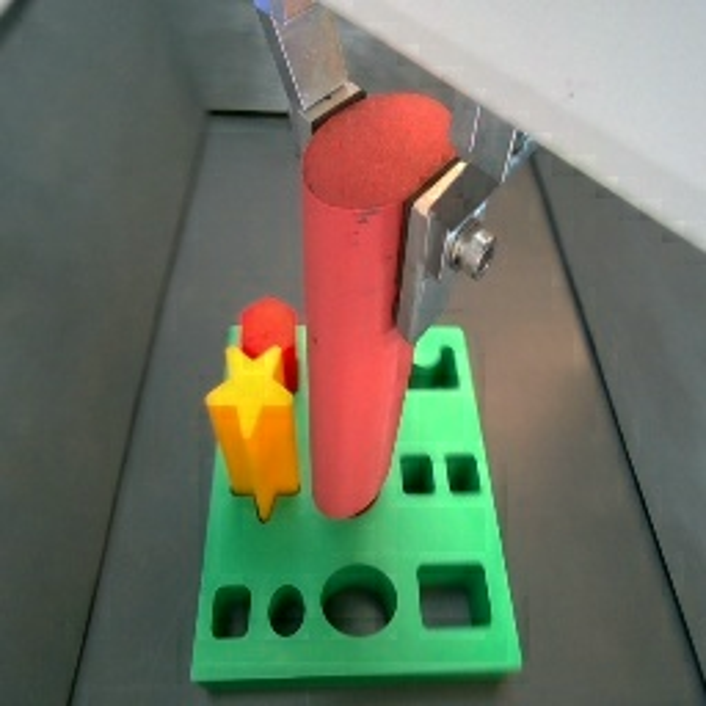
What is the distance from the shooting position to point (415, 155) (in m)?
0.13

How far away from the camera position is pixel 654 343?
1.455 ft

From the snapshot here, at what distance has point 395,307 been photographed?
143 millimetres

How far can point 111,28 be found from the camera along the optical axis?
54.0 cm

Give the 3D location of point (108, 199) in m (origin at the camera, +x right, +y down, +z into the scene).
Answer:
(-0.258, -0.128, 0.468)

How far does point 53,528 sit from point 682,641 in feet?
1.70

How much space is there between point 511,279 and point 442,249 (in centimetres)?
46.0

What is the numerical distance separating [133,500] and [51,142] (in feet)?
0.93

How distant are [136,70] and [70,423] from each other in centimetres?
37.1

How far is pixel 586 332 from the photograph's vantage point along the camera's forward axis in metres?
0.50

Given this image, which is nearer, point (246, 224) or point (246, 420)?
point (246, 420)

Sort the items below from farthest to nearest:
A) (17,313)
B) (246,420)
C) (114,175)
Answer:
1. (114,175)
2. (17,313)
3. (246,420)

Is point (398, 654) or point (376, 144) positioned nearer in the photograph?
point (376, 144)

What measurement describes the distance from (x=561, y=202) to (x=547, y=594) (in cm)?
39.8

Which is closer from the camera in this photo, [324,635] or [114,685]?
[324,635]

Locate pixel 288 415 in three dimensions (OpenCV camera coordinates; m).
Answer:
(-0.036, 0.028, 0.277)

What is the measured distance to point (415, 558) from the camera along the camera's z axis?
33.0cm

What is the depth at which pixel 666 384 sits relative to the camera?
1.393ft

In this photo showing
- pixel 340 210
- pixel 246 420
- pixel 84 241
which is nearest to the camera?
pixel 340 210

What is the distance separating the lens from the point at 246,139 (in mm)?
643

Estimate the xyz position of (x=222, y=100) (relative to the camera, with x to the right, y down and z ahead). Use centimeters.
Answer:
(-18.9, -29.4, 65.9)

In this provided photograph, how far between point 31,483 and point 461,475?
35.7 centimetres

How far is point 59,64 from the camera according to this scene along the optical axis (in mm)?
463
